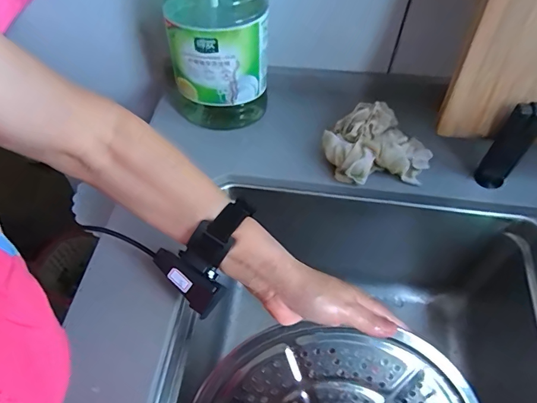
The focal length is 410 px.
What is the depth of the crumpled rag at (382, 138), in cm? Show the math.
Endpoints: (322, 151), (431, 151)
Real size: about 13.4 cm
Size in the image = 431 - 322 = 109 px
Depth = focal length * real size / size in the image = 410 * 13.4 / 109 = 50.4 cm
